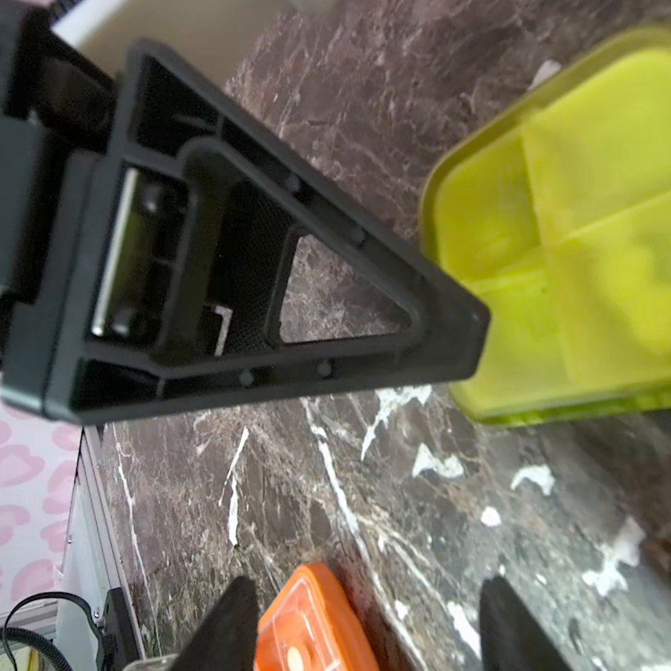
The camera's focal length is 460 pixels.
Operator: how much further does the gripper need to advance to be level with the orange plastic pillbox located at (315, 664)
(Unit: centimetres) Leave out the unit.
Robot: 4
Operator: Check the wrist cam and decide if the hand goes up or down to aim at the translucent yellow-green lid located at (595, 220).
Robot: up
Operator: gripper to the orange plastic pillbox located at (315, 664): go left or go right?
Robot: left
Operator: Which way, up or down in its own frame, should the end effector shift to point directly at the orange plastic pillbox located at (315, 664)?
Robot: down
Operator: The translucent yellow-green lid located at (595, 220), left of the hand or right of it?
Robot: right
